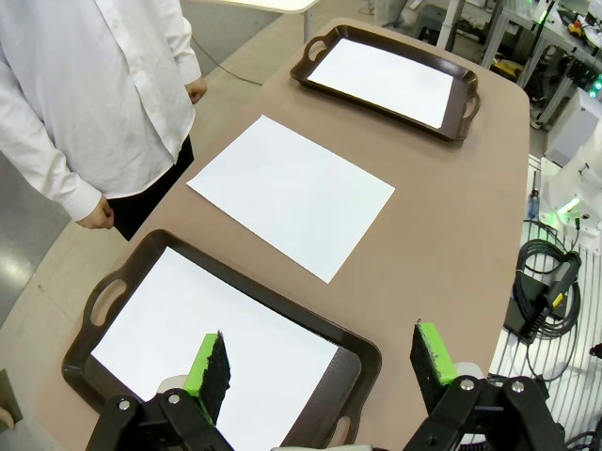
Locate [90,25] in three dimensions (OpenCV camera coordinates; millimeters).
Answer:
(-336, -327, 398)

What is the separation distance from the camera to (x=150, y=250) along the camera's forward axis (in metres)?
0.490

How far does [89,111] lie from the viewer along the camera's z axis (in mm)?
494

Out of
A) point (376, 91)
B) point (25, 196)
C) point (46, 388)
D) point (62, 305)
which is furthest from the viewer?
point (25, 196)

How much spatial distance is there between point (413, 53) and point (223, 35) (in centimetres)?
171.5

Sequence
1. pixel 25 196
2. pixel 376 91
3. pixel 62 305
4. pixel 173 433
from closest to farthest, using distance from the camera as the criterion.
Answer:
pixel 173 433 < pixel 376 91 < pixel 62 305 < pixel 25 196

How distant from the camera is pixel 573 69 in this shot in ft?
4.704

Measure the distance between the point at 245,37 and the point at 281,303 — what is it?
2232mm

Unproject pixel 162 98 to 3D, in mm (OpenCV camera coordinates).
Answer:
(-280, -267, 614)

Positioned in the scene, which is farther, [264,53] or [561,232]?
[264,53]

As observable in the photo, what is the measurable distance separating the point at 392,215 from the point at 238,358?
32.9 cm

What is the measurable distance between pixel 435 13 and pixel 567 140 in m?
1.335

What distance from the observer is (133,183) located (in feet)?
2.191

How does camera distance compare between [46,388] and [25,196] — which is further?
[25,196]

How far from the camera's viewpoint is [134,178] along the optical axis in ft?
2.175

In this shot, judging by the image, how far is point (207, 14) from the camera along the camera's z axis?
1844 mm

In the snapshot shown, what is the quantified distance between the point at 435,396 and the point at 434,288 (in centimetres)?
42.1

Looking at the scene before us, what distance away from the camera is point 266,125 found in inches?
24.94

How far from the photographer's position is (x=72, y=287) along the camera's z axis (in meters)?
1.284

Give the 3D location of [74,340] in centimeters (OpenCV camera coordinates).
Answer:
(-33.4, 16.3, 40.7)

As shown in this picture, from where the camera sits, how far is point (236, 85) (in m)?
1.872

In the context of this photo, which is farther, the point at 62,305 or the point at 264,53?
the point at 264,53

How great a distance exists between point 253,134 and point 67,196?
386mm
